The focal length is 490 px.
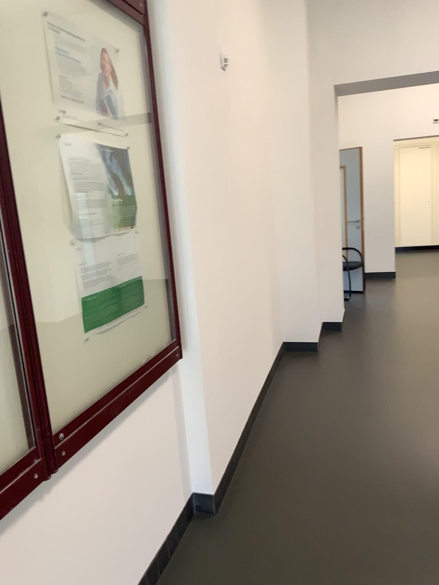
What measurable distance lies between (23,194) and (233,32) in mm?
2309

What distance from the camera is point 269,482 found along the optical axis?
8.21 feet

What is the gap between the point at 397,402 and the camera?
329 cm

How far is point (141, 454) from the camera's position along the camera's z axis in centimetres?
186

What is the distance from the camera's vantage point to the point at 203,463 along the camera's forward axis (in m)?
2.27

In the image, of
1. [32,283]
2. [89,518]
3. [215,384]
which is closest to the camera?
[32,283]

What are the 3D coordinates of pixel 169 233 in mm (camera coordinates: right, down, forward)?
(-216, -244, 2061)

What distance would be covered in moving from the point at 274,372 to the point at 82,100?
2.92 metres

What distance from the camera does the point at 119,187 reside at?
1678mm

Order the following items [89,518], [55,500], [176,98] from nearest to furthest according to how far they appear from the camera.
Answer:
[55,500]
[89,518]
[176,98]

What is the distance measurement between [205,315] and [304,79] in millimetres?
2801

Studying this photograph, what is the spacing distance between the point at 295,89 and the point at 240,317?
225cm

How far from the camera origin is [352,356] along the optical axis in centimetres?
429

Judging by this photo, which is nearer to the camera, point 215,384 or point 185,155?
point 185,155

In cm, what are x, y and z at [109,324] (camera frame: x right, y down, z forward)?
(-37, 11, 161)

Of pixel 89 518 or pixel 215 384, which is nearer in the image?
pixel 89 518

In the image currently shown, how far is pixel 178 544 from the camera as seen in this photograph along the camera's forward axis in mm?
2098

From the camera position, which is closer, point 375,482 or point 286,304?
point 375,482

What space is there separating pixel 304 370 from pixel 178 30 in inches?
109

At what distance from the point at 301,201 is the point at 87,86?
10.0 ft

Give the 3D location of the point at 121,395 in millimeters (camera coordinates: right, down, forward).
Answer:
(-328, 346, 1611)

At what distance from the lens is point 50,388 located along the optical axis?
1310 mm

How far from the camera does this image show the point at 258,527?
2.17 m
